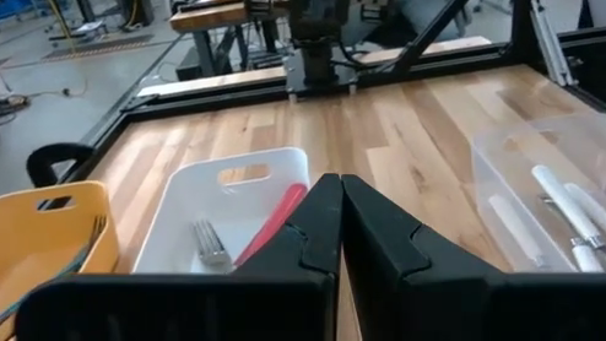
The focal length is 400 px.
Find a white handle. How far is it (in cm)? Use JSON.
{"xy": [556, 191], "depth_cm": 36.6}
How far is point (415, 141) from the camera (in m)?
0.537
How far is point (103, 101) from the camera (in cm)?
342.3
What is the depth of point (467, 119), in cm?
56.8
